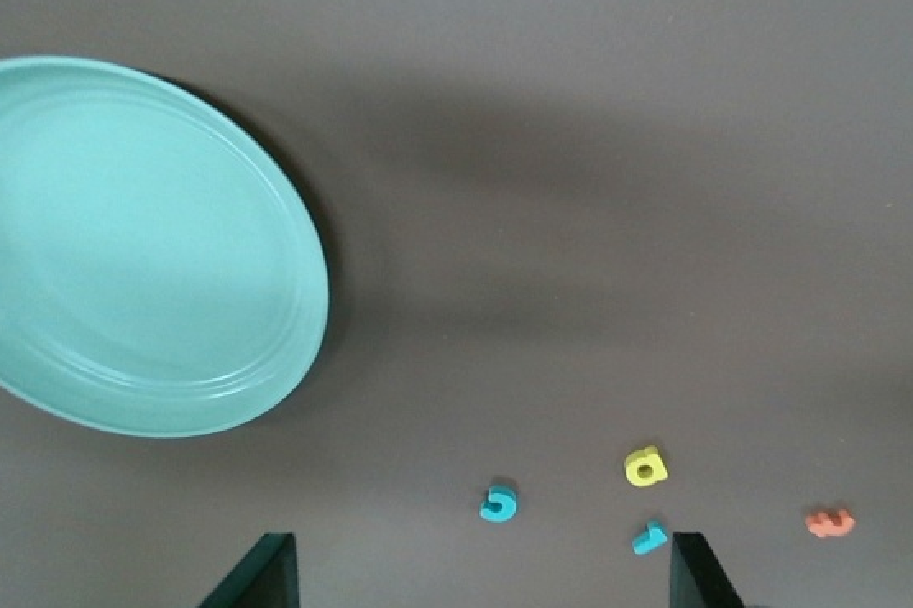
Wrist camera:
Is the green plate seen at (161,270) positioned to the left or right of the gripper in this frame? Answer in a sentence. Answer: To bring the tool in line with the green plate, nudge it left.
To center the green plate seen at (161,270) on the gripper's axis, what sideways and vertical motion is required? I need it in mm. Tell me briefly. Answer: The gripper should go 179 mm left and 66 mm up.
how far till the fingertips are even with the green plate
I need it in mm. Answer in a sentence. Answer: Along the gripper's pointing direction, the green plate lies ahead of the fingertips by 171 mm.
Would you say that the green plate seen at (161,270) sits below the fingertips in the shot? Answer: No.
